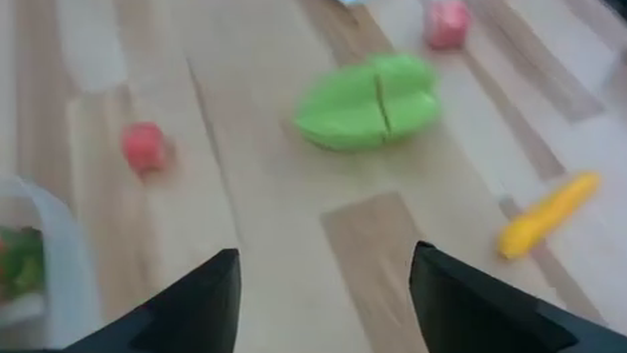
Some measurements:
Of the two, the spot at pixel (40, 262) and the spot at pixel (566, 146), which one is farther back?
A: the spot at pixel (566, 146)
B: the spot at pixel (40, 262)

A: the spot at pixel (566, 146)

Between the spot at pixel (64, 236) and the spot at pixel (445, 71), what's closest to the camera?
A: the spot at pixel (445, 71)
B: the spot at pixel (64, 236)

B: the spot at pixel (64, 236)

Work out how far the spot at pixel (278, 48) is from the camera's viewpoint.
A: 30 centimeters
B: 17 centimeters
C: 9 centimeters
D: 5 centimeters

A: 30 centimeters

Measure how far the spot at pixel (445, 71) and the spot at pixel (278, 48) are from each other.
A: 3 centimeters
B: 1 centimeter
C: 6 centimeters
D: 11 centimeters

D: 11 centimeters

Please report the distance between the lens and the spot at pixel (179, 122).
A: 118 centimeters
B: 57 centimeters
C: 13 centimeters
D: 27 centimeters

D: 27 centimeters

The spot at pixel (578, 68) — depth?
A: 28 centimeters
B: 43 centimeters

A: 28 centimeters

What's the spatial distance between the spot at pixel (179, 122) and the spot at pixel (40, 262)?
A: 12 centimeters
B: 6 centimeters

A: 12 centimeters

